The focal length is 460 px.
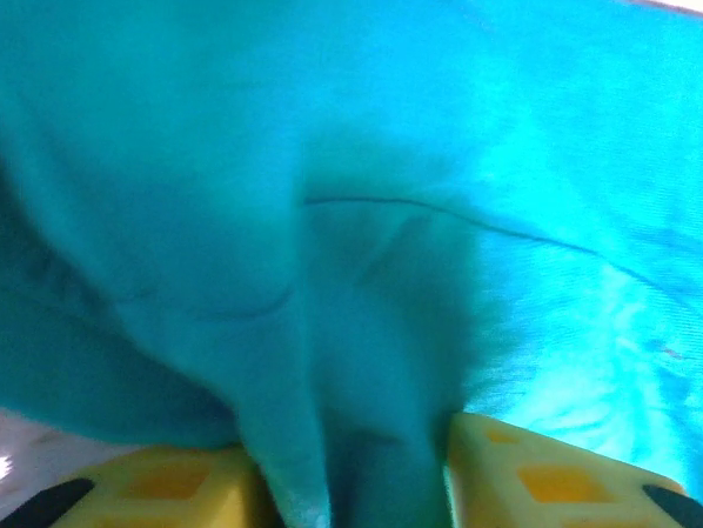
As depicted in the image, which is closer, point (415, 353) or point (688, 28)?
point (415, 353)

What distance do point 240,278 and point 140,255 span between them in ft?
0.052

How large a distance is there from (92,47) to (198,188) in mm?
26

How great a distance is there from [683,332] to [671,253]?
0.75 inches

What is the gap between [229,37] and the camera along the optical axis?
0.241 feet

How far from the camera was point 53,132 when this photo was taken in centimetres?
6.9

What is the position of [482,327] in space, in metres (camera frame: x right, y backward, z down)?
(0.026, -0.091, 0.013)

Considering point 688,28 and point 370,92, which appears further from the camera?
point 688,28

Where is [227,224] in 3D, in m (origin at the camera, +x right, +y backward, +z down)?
(-0.020, -0.074, -0.006)

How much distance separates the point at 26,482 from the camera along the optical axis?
0.254 feet

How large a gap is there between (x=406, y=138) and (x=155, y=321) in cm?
5.4

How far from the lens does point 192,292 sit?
0.073 meters

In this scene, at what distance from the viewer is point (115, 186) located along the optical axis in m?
0.071

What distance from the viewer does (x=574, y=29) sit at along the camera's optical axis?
0.097 m

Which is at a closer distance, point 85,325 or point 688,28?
point 85,325

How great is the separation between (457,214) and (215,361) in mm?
52

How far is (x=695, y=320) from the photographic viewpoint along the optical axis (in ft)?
0.352

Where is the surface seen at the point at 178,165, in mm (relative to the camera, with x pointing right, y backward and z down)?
(-27, -72, -15)

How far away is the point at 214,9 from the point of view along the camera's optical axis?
0.239ft

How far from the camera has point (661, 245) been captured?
0.354 feet

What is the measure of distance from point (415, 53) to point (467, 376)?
0.062m
